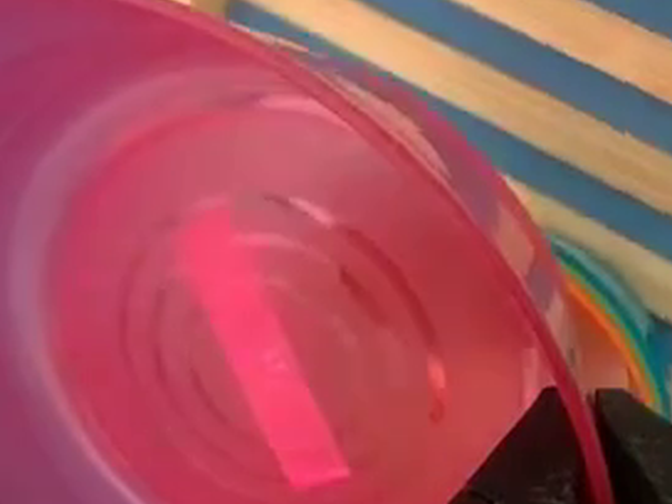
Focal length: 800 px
Query: Which lies at a shorter distance from the camera: point 226,329 or point 65,6?
Result: point 65,6
Query: From where this photo was taken, how far away is point 134,144 (centimetres)?
Result: 13.3 cm
Query: I'd like to know the distance between point 134,144 and point 55,109. (Unit: centimetres)
Result: 1.1 cm
Query: Depth of point 48,107 from the viewer (centimetres)?
Result: 12.8 cm
Query: Tell me the distance from the viewpoint to point 60,282. (Unit: centimetres)
Result: 14.7 cm
Query: Is the separation between point 273,480 and the camera under 6.5 cm?
Result: no
Query: How far does the camera sit from point 55,109 (centimetres)?
Result: 12.9 cm
